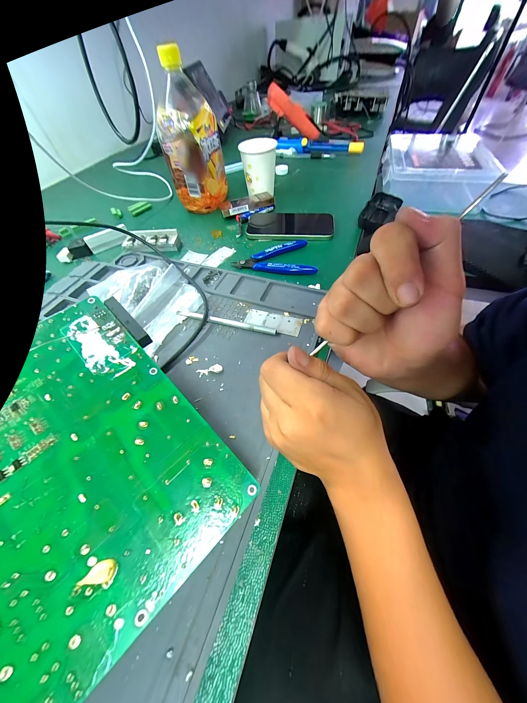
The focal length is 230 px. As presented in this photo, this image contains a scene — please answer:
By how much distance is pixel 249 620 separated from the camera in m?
0.14

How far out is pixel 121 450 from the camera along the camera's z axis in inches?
6.18

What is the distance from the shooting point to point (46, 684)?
10.9 cm

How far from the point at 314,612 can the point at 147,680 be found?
246 mm

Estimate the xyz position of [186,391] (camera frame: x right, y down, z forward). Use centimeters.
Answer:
(-7.9, 4.1, 23.4)

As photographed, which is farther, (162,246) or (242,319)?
(162,246)

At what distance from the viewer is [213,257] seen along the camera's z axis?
0.37m

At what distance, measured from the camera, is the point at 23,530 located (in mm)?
132

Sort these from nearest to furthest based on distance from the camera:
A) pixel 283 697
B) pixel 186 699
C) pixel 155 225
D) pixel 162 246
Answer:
pixel 186 699, pixel 283 697, pixel 162 246, pixel 155 225

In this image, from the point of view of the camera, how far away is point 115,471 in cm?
15.1

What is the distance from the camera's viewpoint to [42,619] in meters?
0.12

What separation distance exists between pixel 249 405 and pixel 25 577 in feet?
0.55

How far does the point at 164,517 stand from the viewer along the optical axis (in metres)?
0.14

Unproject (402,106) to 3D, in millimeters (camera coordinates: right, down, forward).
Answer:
(1041, -1843, 1720)

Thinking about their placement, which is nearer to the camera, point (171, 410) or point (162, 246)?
point (171, 410)

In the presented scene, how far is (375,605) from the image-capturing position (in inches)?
6.40

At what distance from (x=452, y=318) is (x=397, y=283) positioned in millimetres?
44

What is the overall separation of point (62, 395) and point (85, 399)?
0.02m

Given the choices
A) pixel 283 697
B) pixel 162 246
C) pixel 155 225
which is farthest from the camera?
pixel 155 225

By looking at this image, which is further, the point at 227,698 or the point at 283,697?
the point at 283,697

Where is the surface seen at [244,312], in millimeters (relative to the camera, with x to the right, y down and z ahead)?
(-24, -50, 293)

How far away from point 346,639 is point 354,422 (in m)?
0.32

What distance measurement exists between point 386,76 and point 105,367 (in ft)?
7.36
